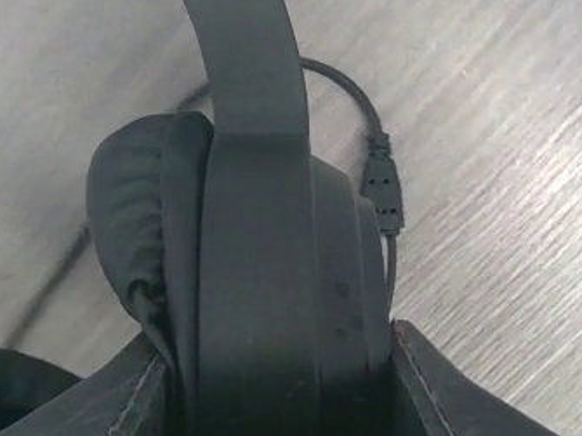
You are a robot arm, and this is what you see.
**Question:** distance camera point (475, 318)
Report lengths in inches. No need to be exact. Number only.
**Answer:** 11

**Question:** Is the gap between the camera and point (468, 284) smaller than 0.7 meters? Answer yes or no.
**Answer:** Yes

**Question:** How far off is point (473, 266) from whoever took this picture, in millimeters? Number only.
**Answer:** 271

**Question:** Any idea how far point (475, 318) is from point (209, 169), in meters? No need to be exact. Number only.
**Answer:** 0.17

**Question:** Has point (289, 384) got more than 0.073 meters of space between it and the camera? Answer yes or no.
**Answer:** Yes

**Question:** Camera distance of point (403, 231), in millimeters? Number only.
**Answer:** 272

